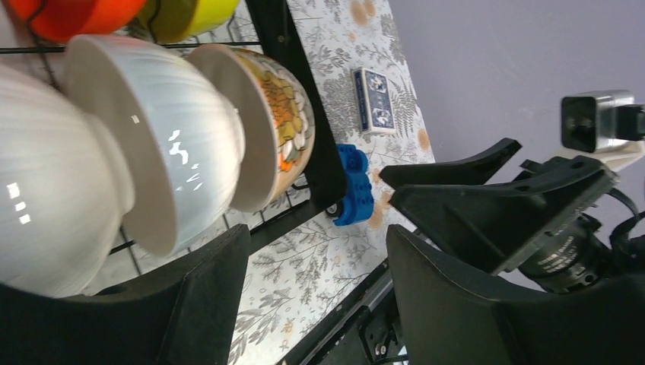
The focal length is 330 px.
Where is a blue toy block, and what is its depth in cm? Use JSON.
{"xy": [357, 203], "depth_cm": 36.5}
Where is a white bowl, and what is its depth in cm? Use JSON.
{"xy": [65, 182], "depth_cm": 11.7}
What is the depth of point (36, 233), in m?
0.109
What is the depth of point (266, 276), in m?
0.310
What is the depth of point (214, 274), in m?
0.099
